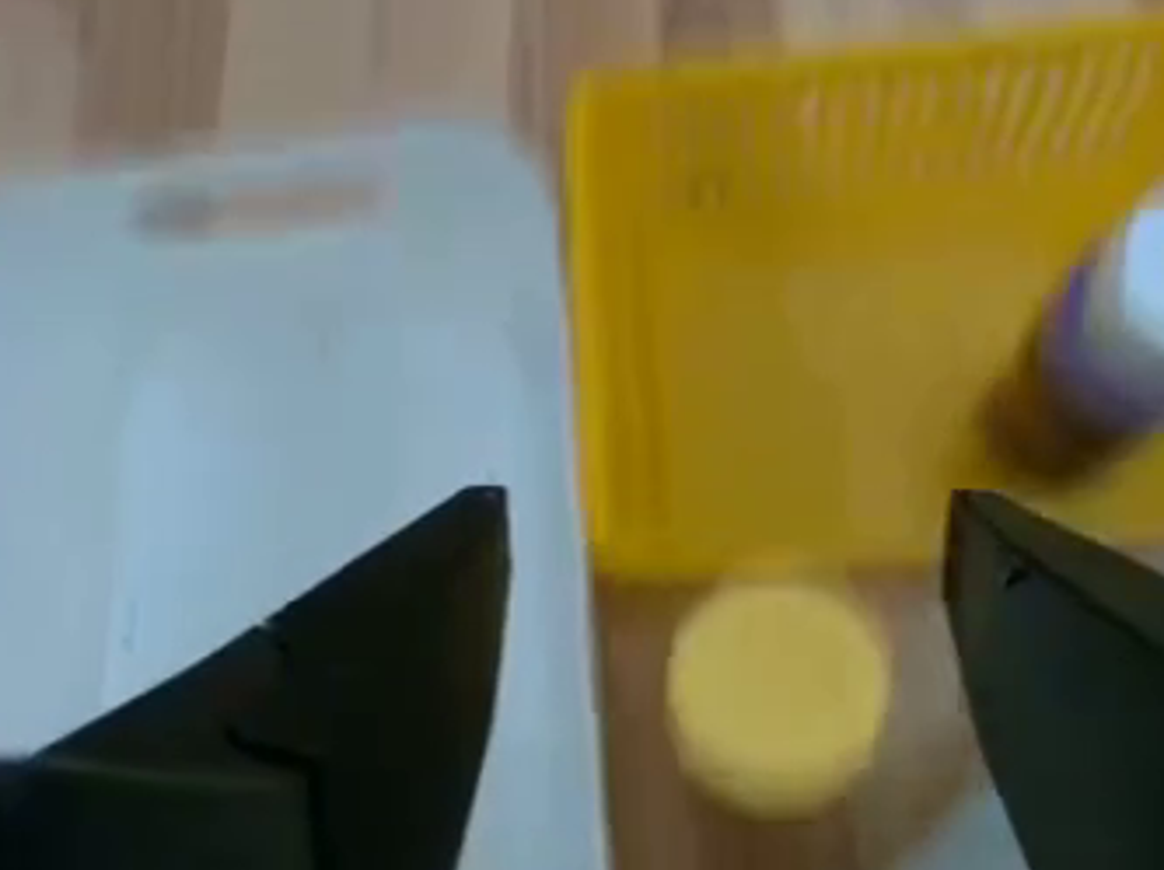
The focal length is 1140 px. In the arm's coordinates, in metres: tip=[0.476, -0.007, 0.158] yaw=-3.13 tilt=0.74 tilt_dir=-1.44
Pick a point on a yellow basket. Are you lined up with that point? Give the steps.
Yellow basket: pixel (844, 207)
Spot straight below the gripper: (741, 627)
Offset right in the image ~ 0.030 m
Offset up in the image ~ 0.117 m
Image right, in the arm's axes = (cos(yaw), sin(yaw)) = (cos(-3.13), sin(-3.13)) = (-1.000, -0.012)
Image up, in the arm's axes = (-sin(yaw), cos(yaw)) = (0.012, -1.000)
Move = offset right * image right + offset up * image up = 0.030 * (-1.000, -0.012) + 0.117 * (0.012, -1.000) = (-0.029, -0.117) m
New position = tip + move = (0.476, -0.007) + (-0.029, -0.117) = (0.447, -0.124) m
Distance to move = sqrt((-0.029)**2 + (-0.117)**2) = 0.121 m
Lined up (within 0.02 m)? 0.121 >= 0.02, so no
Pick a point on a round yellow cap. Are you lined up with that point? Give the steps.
Round yellow cap: pixel (781, 686)
Spot straight below the gripper: (741, 627)
Offset right in the image ~ 0.006 m
Offset up in the image ~ -0.009 m
Image right, in the arm's axes = (cos(yaw), sin(yaw)) = (cos(-3.13), sin(-3.13)) = (-1.000, -0.012)
Image up, in the arm's axes = (-sin(yaw), cos(yaw)) = (0.012, -1.000)
Move = offset right * image right + offset up * image up = 0.006 * (-1.000, -0.012) + (-0.009) * (0.012, -1.000) = (-0.006, 0.009) m
New position = tip + move = (0.476, -0.007) + (-0.006, 0.009) = (0.470, 0.002) m
Distance to move = sqrt((-0.006)**2 + 0.009**2) = 0.011 m
Lined up (within 0.02 m)? 0.011 < 0.02, so yes
